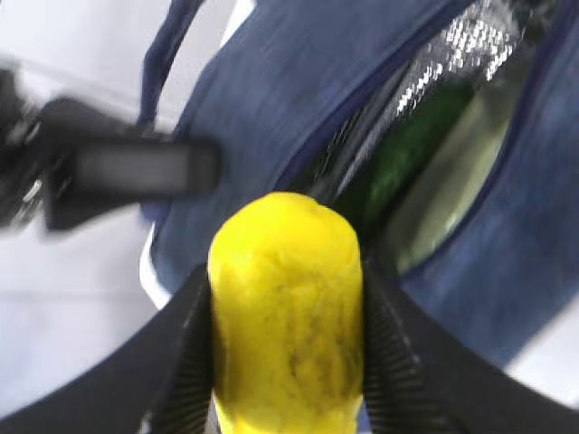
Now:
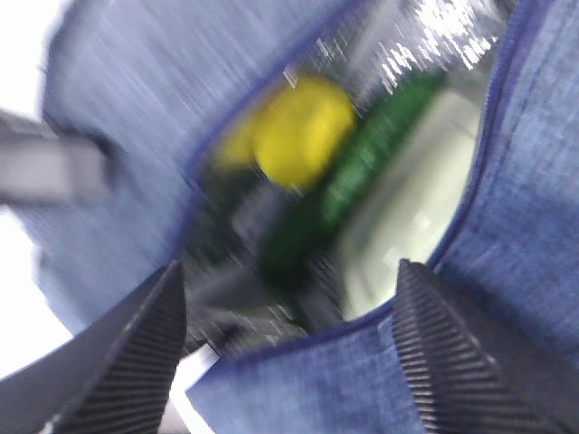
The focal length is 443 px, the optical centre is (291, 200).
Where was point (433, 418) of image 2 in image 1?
on the gripper
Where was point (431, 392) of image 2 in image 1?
on the gripper
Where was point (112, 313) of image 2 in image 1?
on the gripper
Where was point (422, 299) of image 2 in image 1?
on the gripper
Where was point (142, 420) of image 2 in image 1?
on the gripper
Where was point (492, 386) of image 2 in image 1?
on the gripper
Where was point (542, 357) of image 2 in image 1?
on the gripper
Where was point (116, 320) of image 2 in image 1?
on the gripper
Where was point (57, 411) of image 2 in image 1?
on the gripper
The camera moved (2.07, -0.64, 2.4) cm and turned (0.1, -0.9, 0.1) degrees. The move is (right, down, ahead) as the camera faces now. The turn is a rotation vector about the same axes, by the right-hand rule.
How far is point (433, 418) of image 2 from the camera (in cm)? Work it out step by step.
Same point in image 1: it moves with the camera, so can't triangulate
Depth: about 9.5 cm
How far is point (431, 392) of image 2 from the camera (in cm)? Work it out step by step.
Same point in image 1: it moves with the camera, so can't triangulate
Depth: about 9.6 cm
